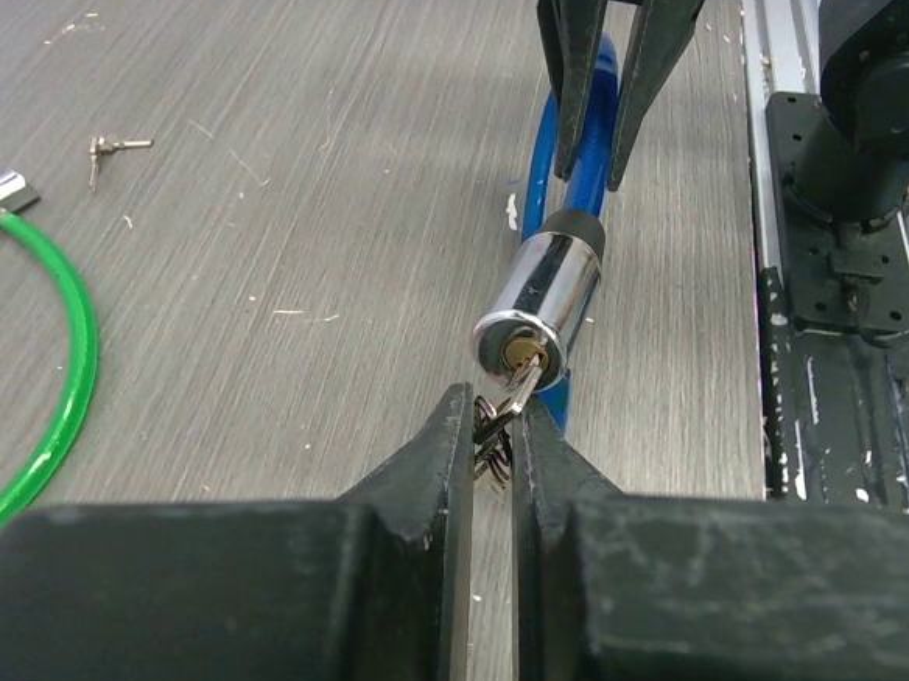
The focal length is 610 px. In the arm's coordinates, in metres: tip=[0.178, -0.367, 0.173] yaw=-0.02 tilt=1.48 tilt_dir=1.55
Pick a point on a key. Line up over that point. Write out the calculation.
Key: pixel (528, 391)
Where the gripper would land: (503, 562)
Offset right in the image ~ 0.009 m
Offset up in the image ~ -0.004 m
Image right, in the arm's axes = (cos(yaw), sin(yaw)) = (cos(-0.02), sin(-0.02)) = (1.000, -0.020)
Image up, in the arm's axes = (-sin(yaw), cos(yaw)) = (0.020, 1.000)
Move = offset right * image right + offset up * image up = 0.009 * (1.000, -0.020) + (-0.004) * (0.020, 1.000) = (0.009, -0.004) m
Target = tip + move = (0.178, -0.367) + (0.009, -0.004) = (0.187, -0.371) m
Length of the move = sqrt(0.009**2 + (-0.004)**2) = 0.010 m
Lined up to begin with (within 0.02 m)? 0.010 < 0.02, so yes
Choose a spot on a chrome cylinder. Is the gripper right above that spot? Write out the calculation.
Chrome cylinder: pixel (548, 291)
Where the gripper would land: (503, 562)
Offset right in the image ~ 0.015 m
Offset up in the image ~ 0.022 m
Image right, in the arm's axes = (cos(yaw), sin(yaw)) = (cos(-0.02), sin(-0.02)) = (1.000, -0.020)
Image up, in the arm's axes = (-sin(yaw), cos(yaw)) = (0.020, 1.000)
Move = offset right * image right + offset up * image up = 0.015 * (1.000, -0.020) + 0.022 * (0.020, 1.000) = (0.015, 0.022) m
Target = tip + move = (0.178, -0.367) + (0.015, 0.022) = (0.193, -0.345) m
Length of the move = sqrt(0.015**2 + 0.022**2) = 0.027 m
Lined up (within 0.02 m)? 0.027 >= 0.02, so no
